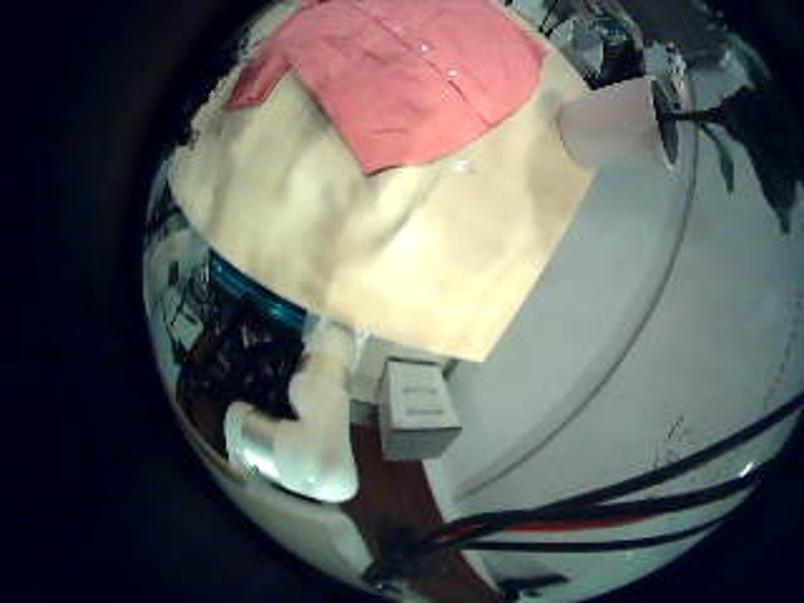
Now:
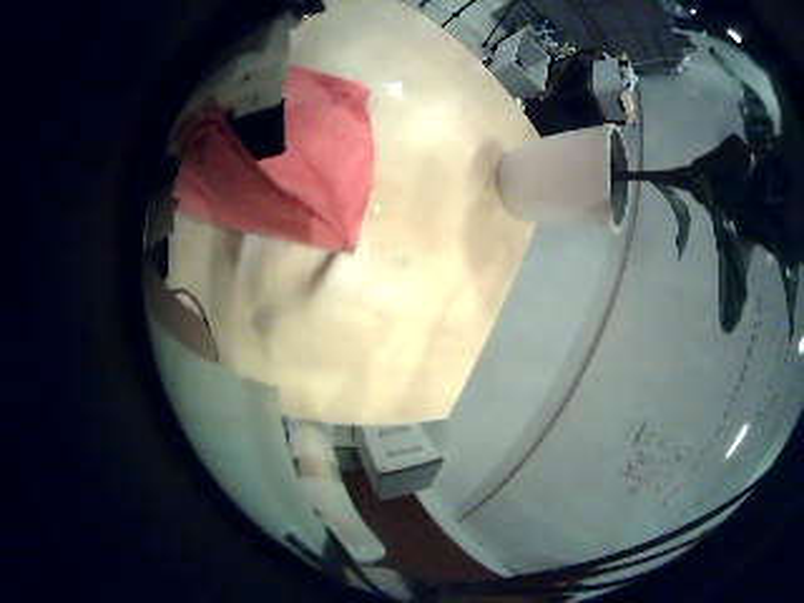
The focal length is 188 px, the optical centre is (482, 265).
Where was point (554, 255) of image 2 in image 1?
[609, 228]
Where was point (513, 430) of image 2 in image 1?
[541, 406]
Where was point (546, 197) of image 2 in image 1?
[602, 129]
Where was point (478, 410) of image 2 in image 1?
[509, 380]
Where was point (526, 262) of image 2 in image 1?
[580, 234]
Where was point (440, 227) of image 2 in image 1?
[508, 149]
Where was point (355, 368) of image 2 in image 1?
[408, 265]
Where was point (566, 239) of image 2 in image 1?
[622, 214]
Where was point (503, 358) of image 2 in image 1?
[545, 328]
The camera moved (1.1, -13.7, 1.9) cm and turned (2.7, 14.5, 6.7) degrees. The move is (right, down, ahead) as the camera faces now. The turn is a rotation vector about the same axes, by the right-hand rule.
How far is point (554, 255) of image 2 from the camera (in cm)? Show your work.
Same point in image 1: (609, 228)
Lens distortion: too large to triangulate
Estimated depth ≈ 88.0 cm
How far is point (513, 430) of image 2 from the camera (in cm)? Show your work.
Same point in image 1: (541, 406)
Lens distortion: too large to triangulate
Estimated depth ≈ 68.6 cm
